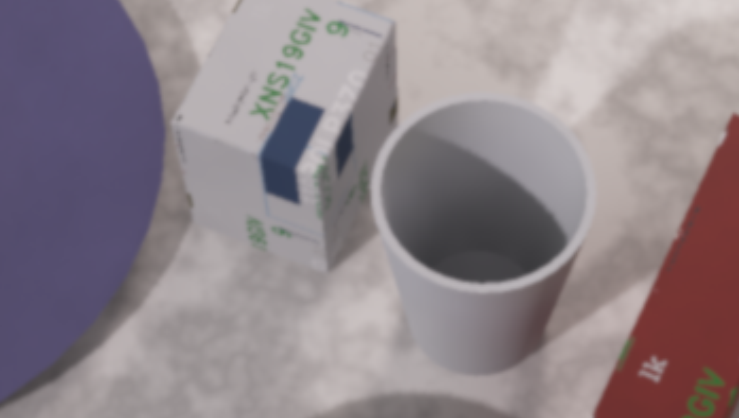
1. What is the distance between the cup @ (x=480, y=225) and the box @ (x=674, y=387), measured point to point?
13 centimetres
2. What is the distance between the surface at (x=502, y=276) and the surface at (x=258, y=238), measured point to point?
9 centimetres
3. What is the distance between the surface at (x=572, y=221) and the surface at (x=49, y=251), measured point to point?
20 centimetres
